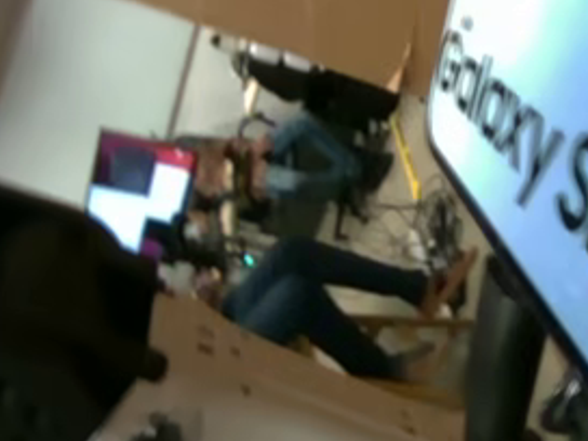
please estimate depth for the spot at column 388, row 202
Answer in a sentence. The spot at column 388, row 202 sits about 3.50 meters away.
How much is the distance from the spot at column 202, row 96 to the spot at column 424, row 310? Tell me briefly. 1.91 meters or so.
Find the distance between the spot at column 124, row 197 and the camera. Tell me briefly. 2.90 meters or so.
Which is closest to the camera between the spot at column 303, row 174 and the spot at column 221, row 349? Tell me briefly. the spot at column 221, row 349
The spot at column 202, row 96 or the spot at column 312, row 24, which one's closer? Answer in a sentence. Pretty sure it's the spot at column 312, row 24.
What distance is there between the spot at column 388, row 202 and the spot at column 303, row 174? Answer in a sentence. I'd say 0.44 meters.
Estimate the camera's range to the spot at column 424, row 310. Tell me briefly. Maybe 2.47 meters.
